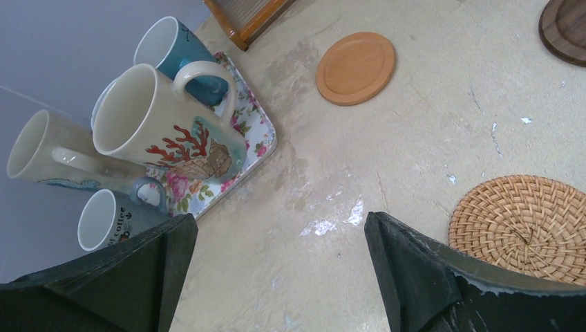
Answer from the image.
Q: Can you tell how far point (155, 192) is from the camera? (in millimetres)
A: It's roughly 403 mm from the lens.
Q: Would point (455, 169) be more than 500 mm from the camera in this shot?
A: no
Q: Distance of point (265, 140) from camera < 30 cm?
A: no
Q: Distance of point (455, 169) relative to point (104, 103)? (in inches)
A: Straight line: 13.1 in.
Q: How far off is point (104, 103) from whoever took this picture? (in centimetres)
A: Roughly 29.2 cm from the viewpoint.
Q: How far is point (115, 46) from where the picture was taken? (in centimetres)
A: 52.6 cm or so.
